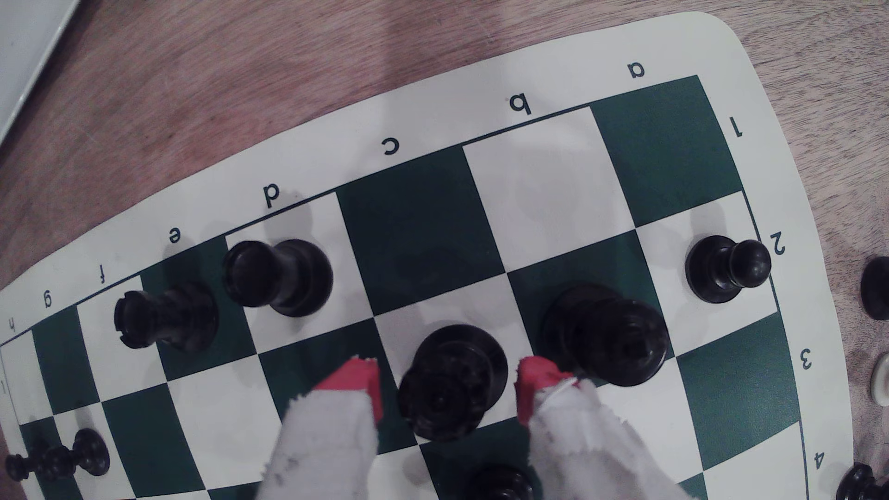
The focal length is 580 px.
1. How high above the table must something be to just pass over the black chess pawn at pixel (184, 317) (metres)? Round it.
0.04 meters
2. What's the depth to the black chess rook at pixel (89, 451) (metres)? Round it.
0.15 meters
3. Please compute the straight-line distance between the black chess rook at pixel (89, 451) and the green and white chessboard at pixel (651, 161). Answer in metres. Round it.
0.21 meters
